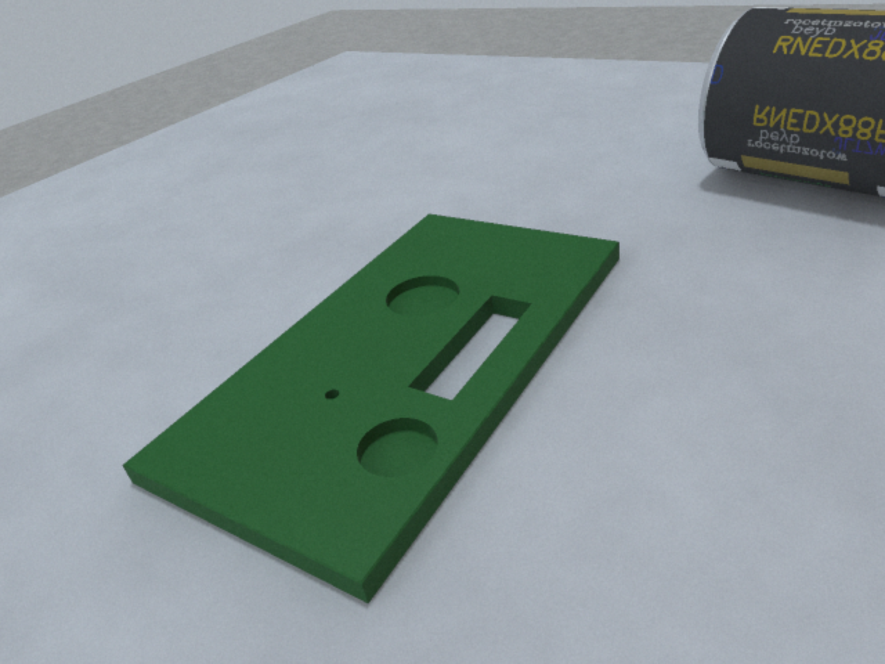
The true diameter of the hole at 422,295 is 3.0 cm.
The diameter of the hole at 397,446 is 2.5 cm.
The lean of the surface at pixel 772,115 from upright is 6°.
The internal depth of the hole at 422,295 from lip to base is 0.5 cm.
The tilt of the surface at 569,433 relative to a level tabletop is 0°.
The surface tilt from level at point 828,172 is 57°.
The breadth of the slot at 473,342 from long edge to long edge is 1.7 cm.
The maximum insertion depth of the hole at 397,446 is 0.5 cm.
